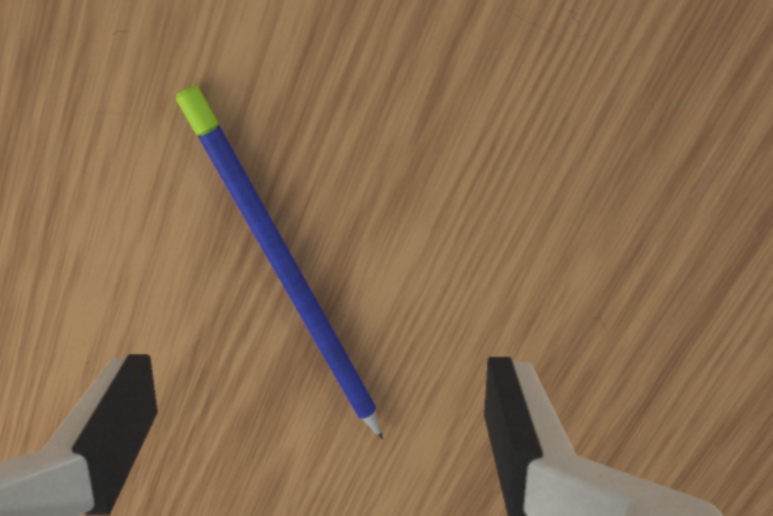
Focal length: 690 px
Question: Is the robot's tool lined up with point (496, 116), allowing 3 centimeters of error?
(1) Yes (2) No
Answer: 2

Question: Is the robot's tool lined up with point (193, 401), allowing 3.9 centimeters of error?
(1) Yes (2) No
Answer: 2

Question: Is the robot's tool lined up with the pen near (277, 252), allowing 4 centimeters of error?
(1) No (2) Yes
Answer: 2

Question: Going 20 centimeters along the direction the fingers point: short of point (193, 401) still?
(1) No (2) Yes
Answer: 1

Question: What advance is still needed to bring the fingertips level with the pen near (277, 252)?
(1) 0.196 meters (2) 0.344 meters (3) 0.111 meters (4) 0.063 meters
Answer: 4

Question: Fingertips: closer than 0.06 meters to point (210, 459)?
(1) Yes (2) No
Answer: 2

